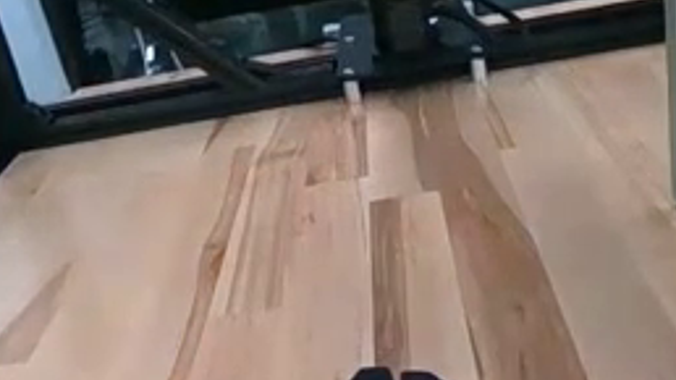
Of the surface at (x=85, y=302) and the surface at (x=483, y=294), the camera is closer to the surface at (x=483, y=294).
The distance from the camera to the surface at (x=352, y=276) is 46.7 cm.
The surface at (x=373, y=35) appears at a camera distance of 81.3 cm.
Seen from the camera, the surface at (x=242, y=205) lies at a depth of 58.3 cm.
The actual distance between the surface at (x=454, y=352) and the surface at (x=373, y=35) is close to 48.0 cm.
